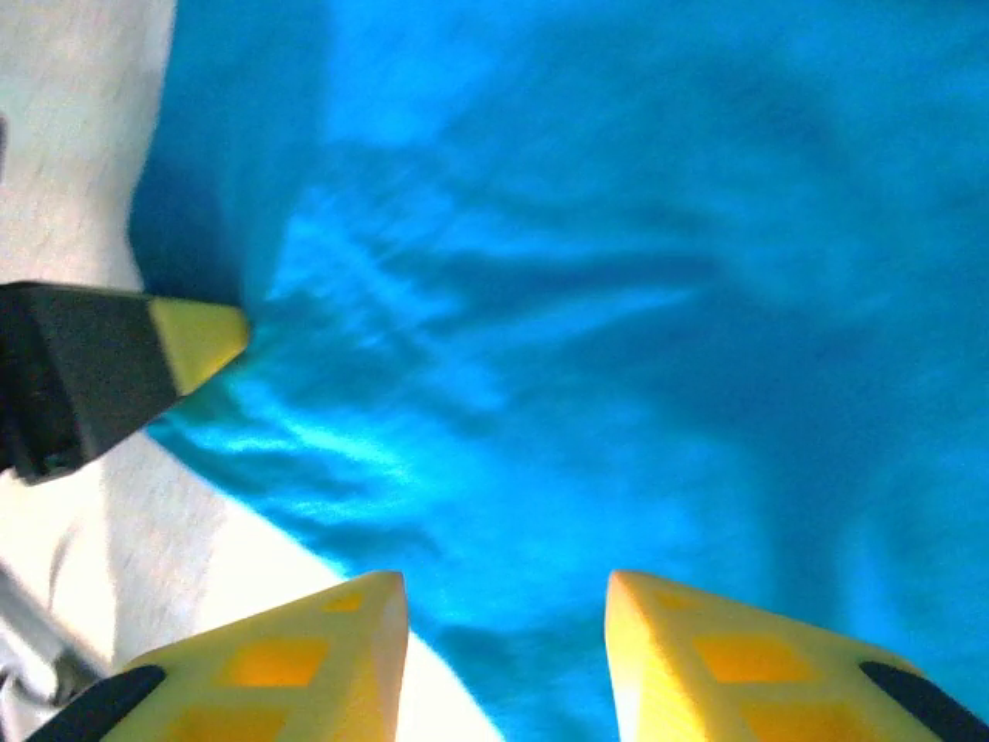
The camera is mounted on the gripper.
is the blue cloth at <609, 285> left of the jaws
no
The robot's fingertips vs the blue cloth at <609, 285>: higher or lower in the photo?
The robot's fingertips are lower in the photo.
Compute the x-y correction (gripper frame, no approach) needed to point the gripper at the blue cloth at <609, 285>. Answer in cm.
Move 3 centimetres right and 2 centimetres up.
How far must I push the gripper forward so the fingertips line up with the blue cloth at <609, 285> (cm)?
Something like 9 centimetres.
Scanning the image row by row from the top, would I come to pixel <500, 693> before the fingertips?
No.
